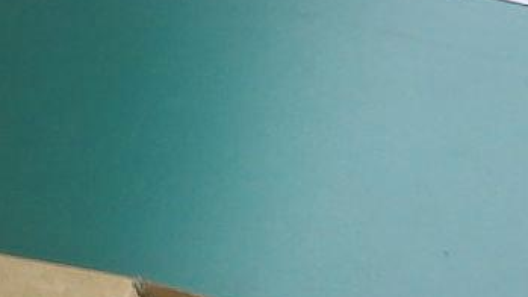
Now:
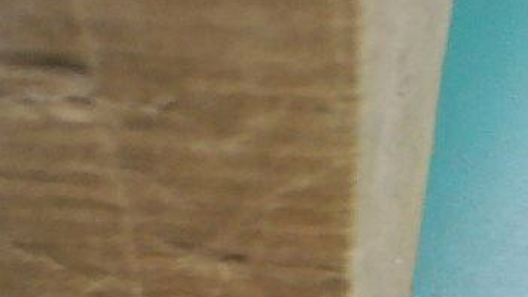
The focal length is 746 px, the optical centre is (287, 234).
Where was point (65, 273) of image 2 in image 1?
out of view
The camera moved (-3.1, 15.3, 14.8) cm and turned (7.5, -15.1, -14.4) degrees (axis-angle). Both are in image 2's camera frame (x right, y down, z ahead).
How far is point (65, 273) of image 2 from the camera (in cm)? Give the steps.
In image 1: out of view, so can't triangulate
Depth by eye: about 10.9 cm
